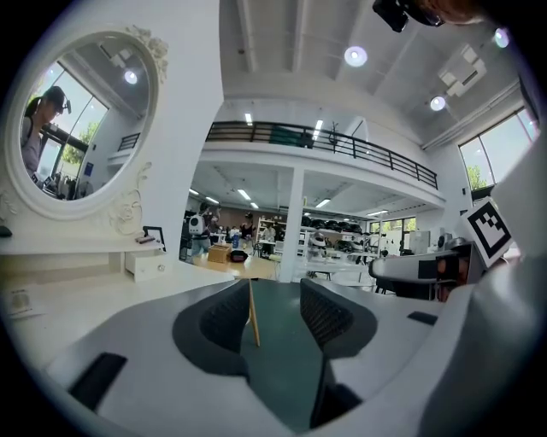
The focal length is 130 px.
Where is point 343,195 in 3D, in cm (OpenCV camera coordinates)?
(218.5, -65.7, 387.6)

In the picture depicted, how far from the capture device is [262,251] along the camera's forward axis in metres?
5.134

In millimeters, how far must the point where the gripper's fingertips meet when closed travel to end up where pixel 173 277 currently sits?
459

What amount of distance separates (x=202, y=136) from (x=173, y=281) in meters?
0.909

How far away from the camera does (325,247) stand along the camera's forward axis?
100.31 inches

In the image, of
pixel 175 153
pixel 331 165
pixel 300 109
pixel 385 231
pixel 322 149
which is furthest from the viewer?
pixel 385 231

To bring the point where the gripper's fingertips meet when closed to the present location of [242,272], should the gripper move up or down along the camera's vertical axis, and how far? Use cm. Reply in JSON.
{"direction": "down", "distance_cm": 26.8}

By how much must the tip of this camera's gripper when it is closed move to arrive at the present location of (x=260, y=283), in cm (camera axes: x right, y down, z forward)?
(-28.2, 115.3, 201.4)

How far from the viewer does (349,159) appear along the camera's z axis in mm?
2577

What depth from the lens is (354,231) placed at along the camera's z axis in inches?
104.27

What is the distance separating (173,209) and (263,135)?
9.762ft

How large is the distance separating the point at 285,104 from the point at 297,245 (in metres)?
4.460

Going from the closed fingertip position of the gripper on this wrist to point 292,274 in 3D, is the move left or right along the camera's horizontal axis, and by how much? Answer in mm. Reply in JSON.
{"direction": "right", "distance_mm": 333}

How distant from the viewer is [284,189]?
4.112 metres

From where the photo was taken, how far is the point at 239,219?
5.721 metres

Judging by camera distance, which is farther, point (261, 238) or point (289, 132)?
point (261, 238)

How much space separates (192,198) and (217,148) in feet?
9.874

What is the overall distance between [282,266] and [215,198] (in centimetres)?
454.3

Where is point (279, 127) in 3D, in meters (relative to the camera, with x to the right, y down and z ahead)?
(0.086, -2.282, 2.933)

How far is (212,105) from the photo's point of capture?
0.745m

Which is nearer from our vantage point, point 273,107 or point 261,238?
point 273,107

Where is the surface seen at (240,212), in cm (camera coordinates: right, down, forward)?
(-160.3, -14.4, 576.2)

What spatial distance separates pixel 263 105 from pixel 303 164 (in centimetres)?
306.5

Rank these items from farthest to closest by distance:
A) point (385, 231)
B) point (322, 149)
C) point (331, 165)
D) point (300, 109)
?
point (385, 231), point (300, 109), point (322, 149), point (331, 165)

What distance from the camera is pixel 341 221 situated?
2720 millimetres

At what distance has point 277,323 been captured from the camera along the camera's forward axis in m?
1.104

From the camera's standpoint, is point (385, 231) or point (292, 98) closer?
point (292, 98)
